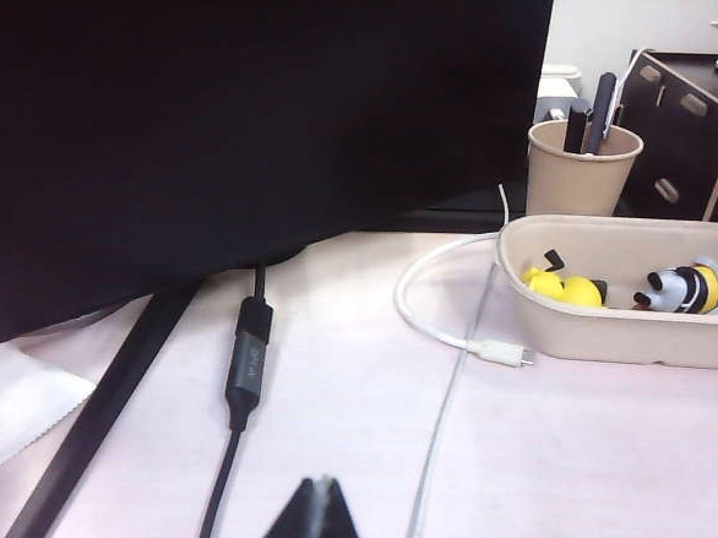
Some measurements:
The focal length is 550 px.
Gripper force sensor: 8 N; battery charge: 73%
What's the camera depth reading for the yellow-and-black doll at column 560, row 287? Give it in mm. 341mm
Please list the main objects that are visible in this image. A black screen, black and white cables, a cup holding pens, and a beige tray containing small toy figures are visible.
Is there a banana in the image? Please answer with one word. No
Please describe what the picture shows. The picture shows a pale desktop with a large black screen, several cables, a cup of pens, and a beige tray holding small toy figures.
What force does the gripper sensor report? 8 N
